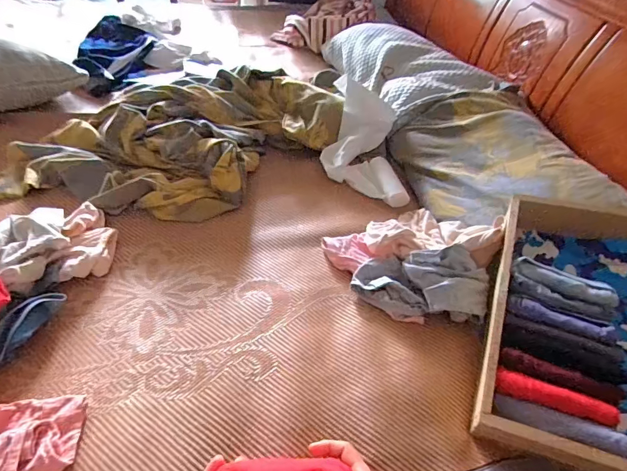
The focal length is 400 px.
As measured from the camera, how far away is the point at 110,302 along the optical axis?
0.613 meters

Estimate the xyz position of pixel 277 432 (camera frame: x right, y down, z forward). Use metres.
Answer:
(-0.045, 0.243, 0.491)

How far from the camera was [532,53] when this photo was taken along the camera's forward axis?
103.7cm

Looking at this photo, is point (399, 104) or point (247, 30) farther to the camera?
point (247, 30)

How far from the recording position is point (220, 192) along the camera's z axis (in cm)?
76.8

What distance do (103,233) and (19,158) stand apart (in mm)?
295

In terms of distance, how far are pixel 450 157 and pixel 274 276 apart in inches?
18.35

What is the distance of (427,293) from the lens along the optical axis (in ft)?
1.976

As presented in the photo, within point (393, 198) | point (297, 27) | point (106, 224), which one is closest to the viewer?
point (106, 224)

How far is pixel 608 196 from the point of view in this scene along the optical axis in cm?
70.0

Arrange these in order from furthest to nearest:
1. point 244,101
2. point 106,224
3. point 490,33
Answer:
1. point 490,33
2. point 244,101
3. point 106,224

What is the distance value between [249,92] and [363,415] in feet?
2.447

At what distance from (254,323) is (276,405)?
0.130 metres

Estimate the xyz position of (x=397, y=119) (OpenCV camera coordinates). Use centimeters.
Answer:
(20.1, -27.8, 95.1)

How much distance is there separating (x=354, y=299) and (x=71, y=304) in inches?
17.11

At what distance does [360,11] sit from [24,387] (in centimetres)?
147.6

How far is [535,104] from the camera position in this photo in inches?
40.89

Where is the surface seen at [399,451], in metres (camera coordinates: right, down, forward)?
(0.107, 0.267, 0.491)

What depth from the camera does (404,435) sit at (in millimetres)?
503

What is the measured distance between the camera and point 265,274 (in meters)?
0.678

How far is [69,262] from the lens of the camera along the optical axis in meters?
0.622

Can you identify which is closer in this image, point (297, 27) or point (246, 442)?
point (246, 442)

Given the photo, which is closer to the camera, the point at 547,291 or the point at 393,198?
the point at 547,291
